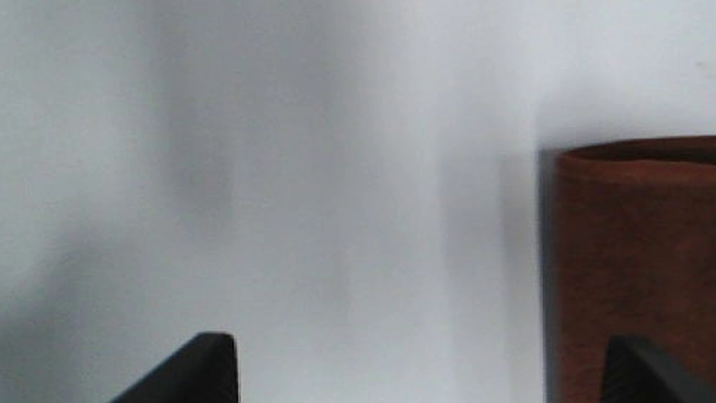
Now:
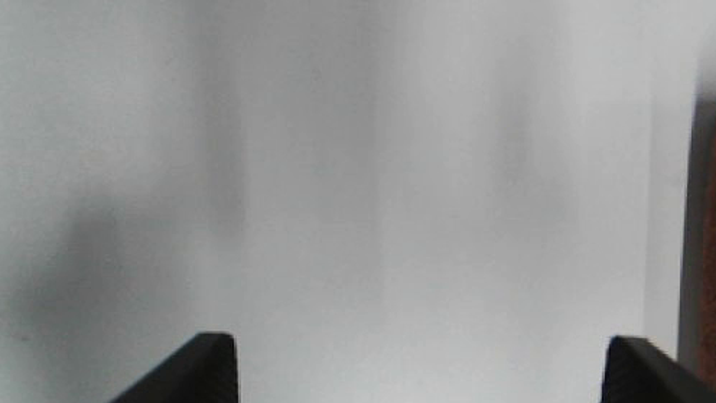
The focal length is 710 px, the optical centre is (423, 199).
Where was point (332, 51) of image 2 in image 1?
[191, 123]
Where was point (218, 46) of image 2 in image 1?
[71, 126]
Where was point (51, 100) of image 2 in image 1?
out of view
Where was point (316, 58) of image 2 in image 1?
[175, 131]
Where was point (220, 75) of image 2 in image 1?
[74, 155]
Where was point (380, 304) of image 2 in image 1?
[259, 371]
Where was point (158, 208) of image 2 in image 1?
[14, 292]
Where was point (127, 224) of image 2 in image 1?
out of view
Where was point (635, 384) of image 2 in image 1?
on the gripper
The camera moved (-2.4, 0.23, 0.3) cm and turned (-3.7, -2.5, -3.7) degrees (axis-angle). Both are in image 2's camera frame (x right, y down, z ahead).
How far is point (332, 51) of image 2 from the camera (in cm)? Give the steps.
Match in image 1: (191, 123)
Lens distortion: small
Corrected for the turn = (191, 123) rotated by (3.7, 2.5, 3.7) degrees = (230, 64)
Disparity in x = 230 - 332 = -102 px
Pixels from centre = 230 - 423 = -193 px
Depth = (focal length * move right - pixels from centre * move ahead) / disparity = (710 * (-2.4) - (-193) * 0.3) / (-102) = (-1704 - (-57.9)) / (-102) = -1646.1 / (-102) = 16.1 cm
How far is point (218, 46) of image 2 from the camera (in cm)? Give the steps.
Match in image 1: (71, 126)
Lens distortion: small
Corrected for the turn = (71, 126) rotated by (3.7, 2.5, 3.7) degrees = (112, 60)
Disparity in x = 112 - 218 = -106 px
Pixels from centre = 112 - 423 = -311 px
Depth = (focal length * move right - pixels from centre * move ahead) / disparity = (710 * (-2.4) - (-311) * 0.3) / (-106) = (-1704 - (-93.3)) / (-106) = -1610.7 / (-106) = 15.2 cm
